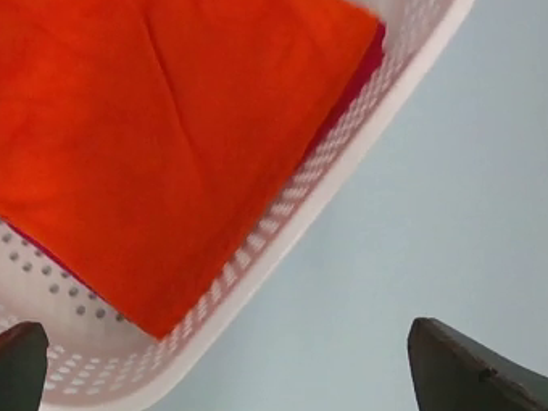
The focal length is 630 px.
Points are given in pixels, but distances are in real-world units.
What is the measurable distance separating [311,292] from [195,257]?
3.07 inches

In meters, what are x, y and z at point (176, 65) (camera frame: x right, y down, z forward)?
(-0.055, -0.078, 0.358)

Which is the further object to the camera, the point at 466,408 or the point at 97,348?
the point at 97,348

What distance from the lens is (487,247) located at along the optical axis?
0.389 metres

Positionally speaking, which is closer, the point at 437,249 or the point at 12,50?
the point at 12,50

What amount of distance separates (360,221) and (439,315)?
74mm

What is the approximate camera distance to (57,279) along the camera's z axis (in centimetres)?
36.8

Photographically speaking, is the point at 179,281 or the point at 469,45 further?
the point at 469,45

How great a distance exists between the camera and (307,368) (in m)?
0.378

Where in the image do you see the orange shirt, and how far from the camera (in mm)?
[132,76], 356 mm

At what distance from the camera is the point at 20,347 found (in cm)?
12.5

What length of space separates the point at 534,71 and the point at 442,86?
57mm

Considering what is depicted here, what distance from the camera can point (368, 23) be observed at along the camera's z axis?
363mm

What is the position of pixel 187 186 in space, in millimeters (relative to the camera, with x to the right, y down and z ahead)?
(-49, -11, 354)

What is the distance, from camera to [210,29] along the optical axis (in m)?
0.360

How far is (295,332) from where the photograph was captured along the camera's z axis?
1.246 ft

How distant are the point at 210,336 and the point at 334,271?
11.4cm

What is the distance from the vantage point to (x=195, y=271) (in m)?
0.349
